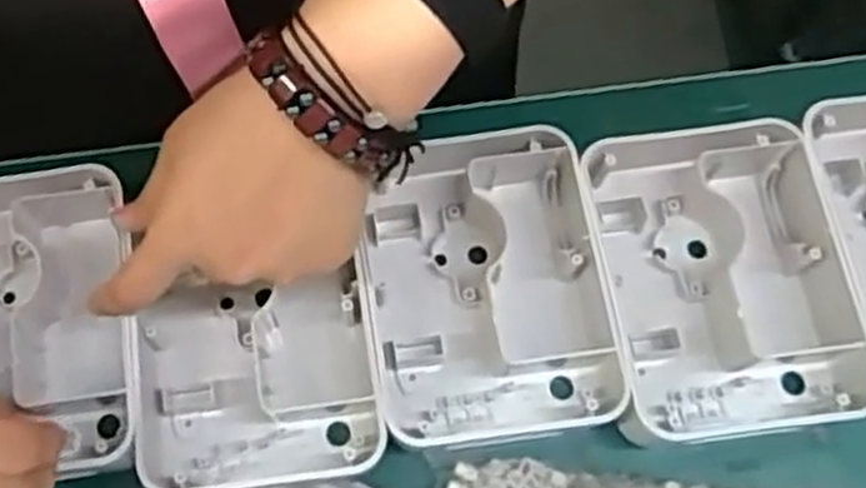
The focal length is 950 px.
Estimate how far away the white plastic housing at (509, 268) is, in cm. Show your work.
Opposite edges: (460, 137), (511, 440)
Physical span ≈ 13.3 cm
Span in the image = √((511 − 460)² + (440 − 137)²) = 307 px
Depth = focal length × physical span / span in the image = 950 × 13.3 / 307 = 41.2 cm
